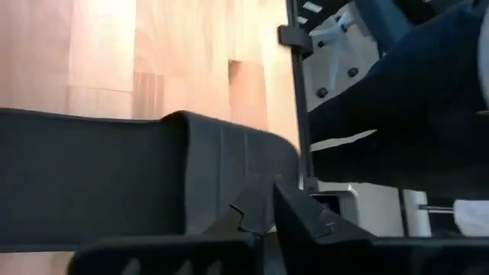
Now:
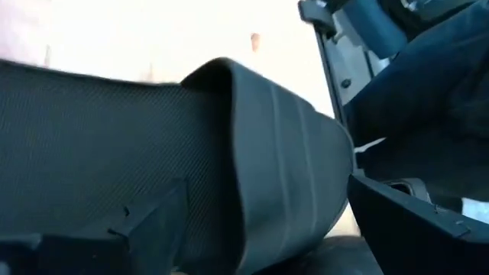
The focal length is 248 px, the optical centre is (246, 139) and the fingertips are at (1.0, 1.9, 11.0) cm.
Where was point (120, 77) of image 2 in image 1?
[117, 117]
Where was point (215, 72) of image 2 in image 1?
[178, 119]
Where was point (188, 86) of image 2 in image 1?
[164, 123]
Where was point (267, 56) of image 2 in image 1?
[241, 82]
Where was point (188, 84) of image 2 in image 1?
[163, 122]
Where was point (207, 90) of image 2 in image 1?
[178, 127]
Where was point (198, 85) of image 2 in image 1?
[169, 124]
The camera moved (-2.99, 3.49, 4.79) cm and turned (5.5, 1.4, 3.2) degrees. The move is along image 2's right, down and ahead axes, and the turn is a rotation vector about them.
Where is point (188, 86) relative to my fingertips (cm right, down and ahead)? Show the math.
Match in image 1: (164, 123)
Lens distortion: small
Corrected for the turn = (164, 123) rotated by (-5.5, -1.4, -3.2) degrees = (157, 152)
Parallax in y = 152 - 86 = 66 px
Pixels from centre = 152 - 139 = 13 px
Depth = (focal length × move down - pixels from centre × move ahead) / parallax = (248 × 3.49 - 13 × 4.79) / 66 = (865.52 - 62.27) / 66 = 803.25 / 66 = 12.2 cm
Right of the camera = (x - centre x) × depth / focal length = (188 - 246) × 12.2 / 248 = -2.9 cm
Down from the camera = (y - centre y) × depth / focal length = (86 - 139) × 12.2 / 248 = -2.6 cm
From the fingertips = (right, down, depth) - fingertips = (-2.9, -2.6, 12.2) - (1.0, 1.9, 11.0) = (-3.9, -4.5, 1.2) cm
Is that point where the fingertips would close? no
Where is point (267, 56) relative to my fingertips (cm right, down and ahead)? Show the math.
Match in image 1: (241, 82)
Lens distortion: small
Corrected for the turn = (241, 82) rotated by (-5.5, -1.4, -3.2) degrees = (233, 107)
Parallax in y = 107 - 56 = 51 px
Pixels from centre = 107 - 139 = -32 px
Depth = (focal length × move down - pixels from centre × move ahead) / parallax = (248 × 3.49 - (-32) × 4.79) / 51 = (865.52 - (-153.28)) / 51 = 1018.8 / 51 = 20.0 cm
Right of the camera = (x - centre x) × depth / focal length = (267 - 246) × 20.0 / 248 = 1.7 cm
Down from the camera = (y - centre y) × depth / focal length = (56 - 139) × 20.0 / 248 = -6.7 cm
From the fingertips = (right, down, depth) - fingertips = (1.7, -6.7, 20.0) - (1.0, 1.9, 11.0) = (0.7, -8.6, 9.0) cm
Is that point where the fingertips would close? no
